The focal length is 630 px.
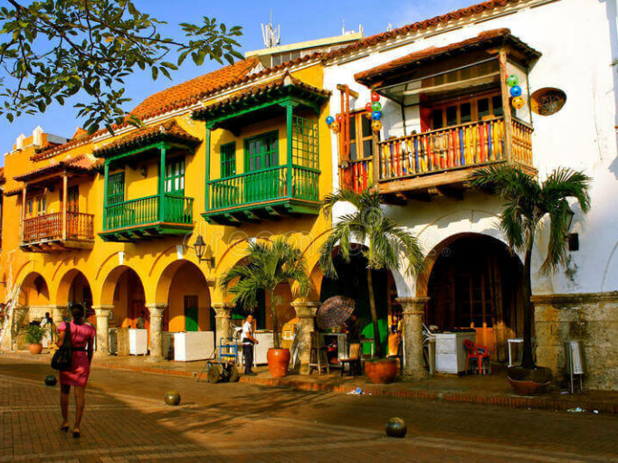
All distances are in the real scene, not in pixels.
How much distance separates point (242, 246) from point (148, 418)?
7.97 metres

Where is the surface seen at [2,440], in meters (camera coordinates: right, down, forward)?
(-3.90, 2.67, 8.01)

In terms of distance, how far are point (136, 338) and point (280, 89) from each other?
11.1 metres

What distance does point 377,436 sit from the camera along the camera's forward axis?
8310 millimetres

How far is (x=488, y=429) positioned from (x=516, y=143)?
5473mm

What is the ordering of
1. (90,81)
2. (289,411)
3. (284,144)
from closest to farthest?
(90,81) < (289,411) < (284,144)

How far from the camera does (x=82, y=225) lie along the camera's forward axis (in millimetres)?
22791

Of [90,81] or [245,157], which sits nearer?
[90,81]

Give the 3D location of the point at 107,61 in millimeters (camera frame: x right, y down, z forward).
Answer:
(-2180, -1844, 6785)

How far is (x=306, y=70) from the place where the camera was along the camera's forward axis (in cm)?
1649

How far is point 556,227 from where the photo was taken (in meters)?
10.8

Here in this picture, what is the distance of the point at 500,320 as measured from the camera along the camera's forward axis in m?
15.2

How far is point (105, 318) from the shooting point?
72.5 feet

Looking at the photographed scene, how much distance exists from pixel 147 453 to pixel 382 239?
278 inches

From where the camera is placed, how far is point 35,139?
27226mm

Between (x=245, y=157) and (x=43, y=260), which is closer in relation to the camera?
(x=245, y=157)

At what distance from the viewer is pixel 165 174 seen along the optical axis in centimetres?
1976

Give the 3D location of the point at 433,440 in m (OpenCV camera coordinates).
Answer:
(1.60, 2.68, 7.98)

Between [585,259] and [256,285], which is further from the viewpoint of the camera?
[256,285]

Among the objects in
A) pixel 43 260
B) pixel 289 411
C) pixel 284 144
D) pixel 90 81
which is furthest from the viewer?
pixel 43 260

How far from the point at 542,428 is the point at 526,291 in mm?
2701

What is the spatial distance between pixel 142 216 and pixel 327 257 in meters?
7.76

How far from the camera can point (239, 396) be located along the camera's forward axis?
12.5 metres
